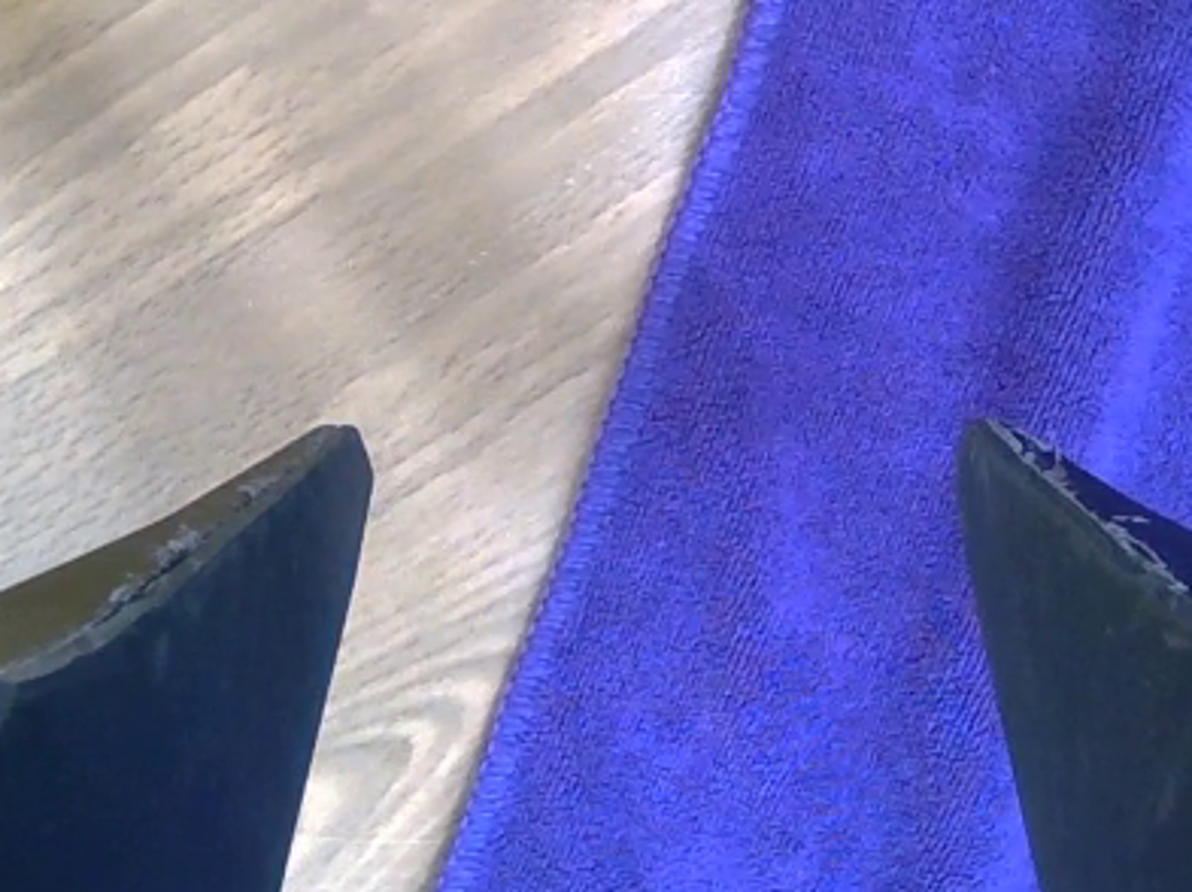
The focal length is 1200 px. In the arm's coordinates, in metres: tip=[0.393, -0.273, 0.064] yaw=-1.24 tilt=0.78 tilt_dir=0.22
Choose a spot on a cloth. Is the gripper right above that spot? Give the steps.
Cloth: at (1169, 125)
Going straight down, the gripper lands at: (622, 375)
Gap right in the picture ≈ 0.095 m
Gap up in the picture ≈ 0.042 m
Picture right, in the arm's axes = (cos(yaw), sin(yaw)) = (cos(-1.24), sin(-1.24)) = (0.325, -0.946)
Picture up, in the arm's axes = (-sin(yaw), cos(yaw)) = (0.946, 0.325)
Move = gap right × picture right + gap up × picture up = 0.095 × (0.325, -0.946) + 0.042 × (0.946, 0.325) = (0.071, -0.076) m
New position = tip + move = (0.393, -0.273) + (0.071, -0.076) = (0.464, -0.349) m
Length of the move = √(0.071² + (-0.076)²) = 0.104 m
Lined up (within 0.02 m)? 0.104 ≥ 0.02, so no
